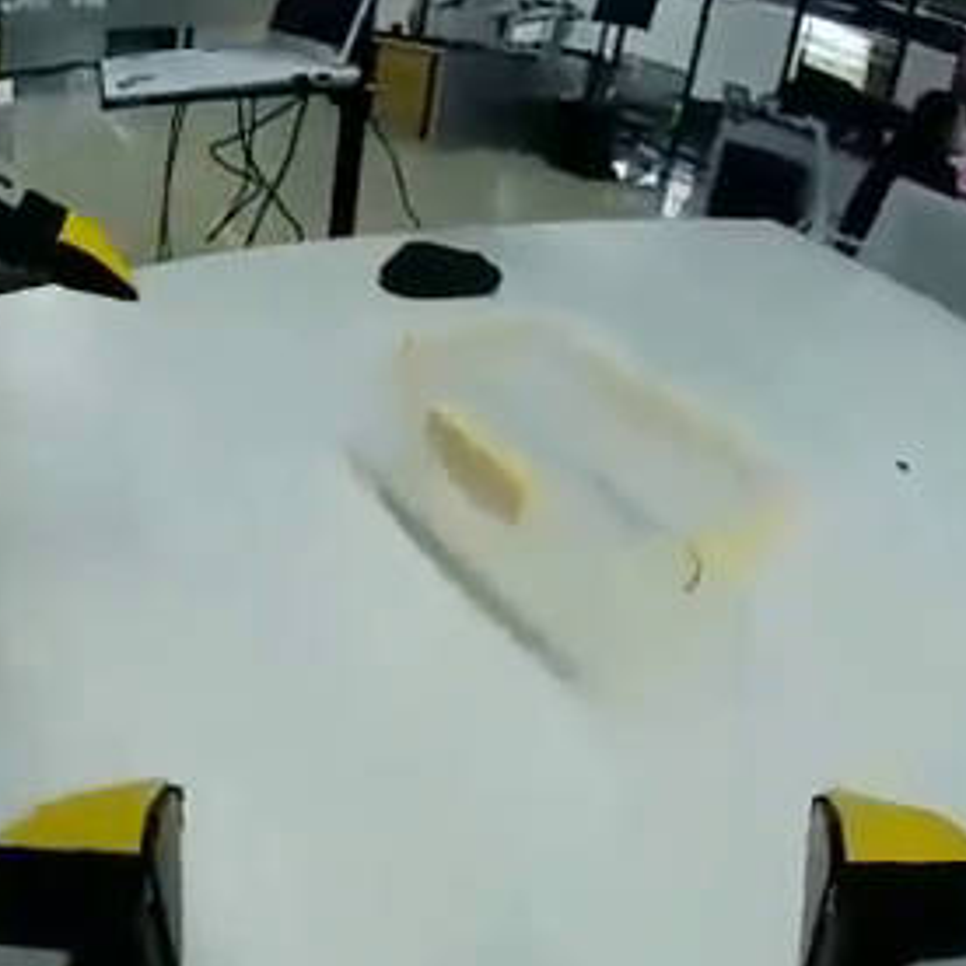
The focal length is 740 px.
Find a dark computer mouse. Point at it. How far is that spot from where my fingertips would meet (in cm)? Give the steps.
Where the fingertips would meet: pixel (542, 739), depth ≈ 12.8 cm
Dark computer mouse: pixel (425, 271), depth ≈ 58.5 cm
Ahead = object depth − fingertip depth = 58.5 − 12.8 = 45.7 cm
Right of the fingertips ≈ -5.6 cm
Down from the fingertips ≈ -19.1 cm
Distance = √(ahead² + right² + down²) = √(45.7² + (-5.6)² + (-19.1)²) = 49.8 cm
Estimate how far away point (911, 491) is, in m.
0.453
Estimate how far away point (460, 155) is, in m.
4.743
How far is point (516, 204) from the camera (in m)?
3.832
